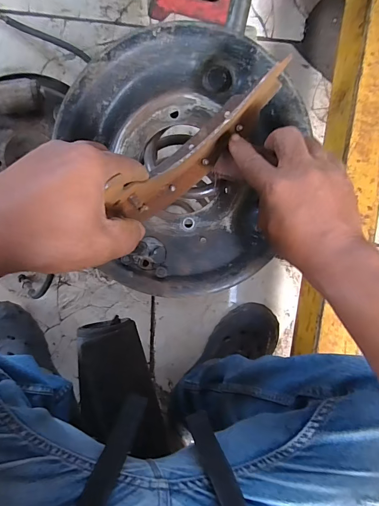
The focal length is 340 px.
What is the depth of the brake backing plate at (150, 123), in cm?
35.1
